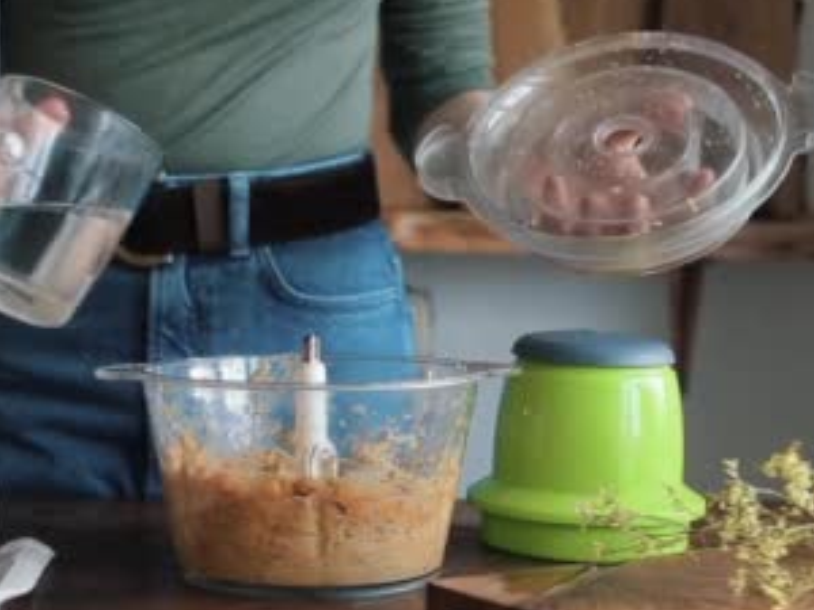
So how far away from us is the transparent plastic lid at [628, 147] in this picture, in centimeters?
119.4 cm.
Distance from camera to the surface at [147, 82]: does it exceed 100 cm? Answer yes or no.
Yes.
Can you tell if the glass measuring cup is more than 60 cm away from the camera? Answer yes or no.
Yes.
what is distance between the transparent plastic lid at [628, 147] and the glass measuring cup at [44, 201]
(Unit: centimeters)
29.3 cm.
is the green plastic container closer than 300 cm to the camera
Answer yes or no.
Yes.
